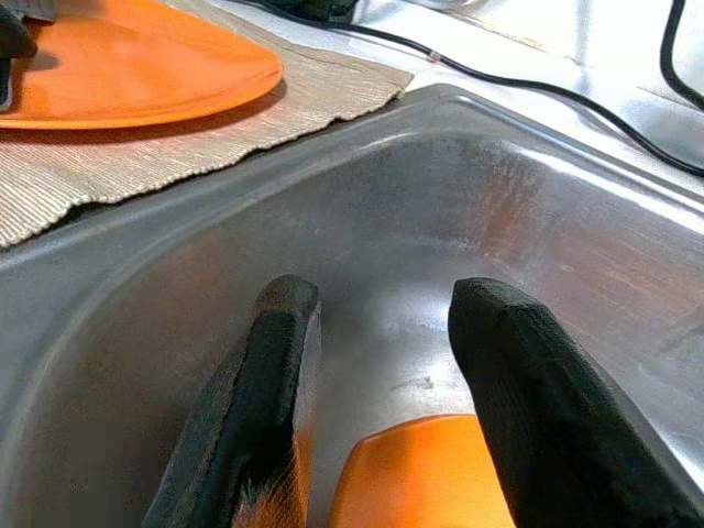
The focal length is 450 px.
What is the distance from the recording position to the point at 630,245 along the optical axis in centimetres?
29.2

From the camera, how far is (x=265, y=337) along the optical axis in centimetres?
7.1

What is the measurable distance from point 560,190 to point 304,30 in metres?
0.270

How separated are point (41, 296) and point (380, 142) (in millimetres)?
193

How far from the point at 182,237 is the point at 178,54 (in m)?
0.163

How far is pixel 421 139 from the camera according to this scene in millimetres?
288

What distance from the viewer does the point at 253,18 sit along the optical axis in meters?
0.403

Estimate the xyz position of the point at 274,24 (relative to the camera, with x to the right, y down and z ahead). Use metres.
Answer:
(-0.067, -0.210, 0.402)

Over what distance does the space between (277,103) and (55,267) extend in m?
0.157

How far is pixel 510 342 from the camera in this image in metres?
0.072

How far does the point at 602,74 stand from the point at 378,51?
0.617 feet

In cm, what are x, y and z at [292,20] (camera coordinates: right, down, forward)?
(-5.4, -22.9, 43.1)

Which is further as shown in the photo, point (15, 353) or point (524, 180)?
point (524, 180)

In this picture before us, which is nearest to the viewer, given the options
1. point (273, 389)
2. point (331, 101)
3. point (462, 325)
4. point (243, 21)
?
point (273, 389)

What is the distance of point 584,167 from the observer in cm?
29.6

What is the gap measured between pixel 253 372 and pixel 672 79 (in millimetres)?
328

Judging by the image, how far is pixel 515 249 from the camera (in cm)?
33.2

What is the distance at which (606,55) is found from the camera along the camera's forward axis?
355 millimetres

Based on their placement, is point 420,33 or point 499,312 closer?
point 499,312

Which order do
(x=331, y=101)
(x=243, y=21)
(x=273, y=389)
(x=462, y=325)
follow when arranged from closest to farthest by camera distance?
1. (x=273, y=389)
2. (x=462, y=325)
3. (x=331, y=101)
4. (x=243, y=21)

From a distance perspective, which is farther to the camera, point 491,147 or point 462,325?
point 491,147

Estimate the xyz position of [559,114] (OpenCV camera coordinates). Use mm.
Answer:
(174, -116, 363)

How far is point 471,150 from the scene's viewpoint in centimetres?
30.4
